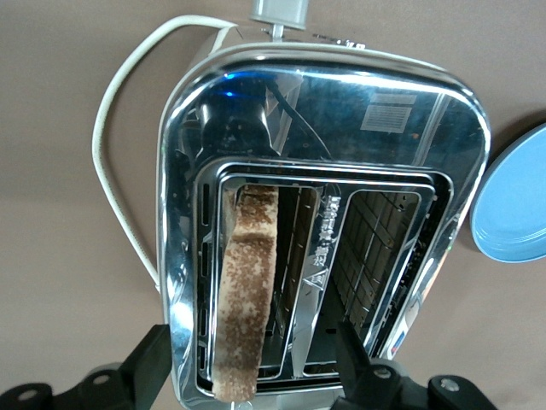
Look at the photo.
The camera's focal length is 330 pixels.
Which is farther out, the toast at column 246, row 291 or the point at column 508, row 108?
the point at column 508, row 108
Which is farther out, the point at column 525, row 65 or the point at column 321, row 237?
the point at column 525, row 65
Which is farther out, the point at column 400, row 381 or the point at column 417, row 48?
the point at column 417, row 48
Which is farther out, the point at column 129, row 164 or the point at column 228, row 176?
the point at column 129, row 164
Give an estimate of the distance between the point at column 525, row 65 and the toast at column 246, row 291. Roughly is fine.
~37 cm
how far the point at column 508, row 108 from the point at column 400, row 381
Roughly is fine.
~35 cm
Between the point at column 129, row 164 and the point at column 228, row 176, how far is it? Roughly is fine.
~21 cm
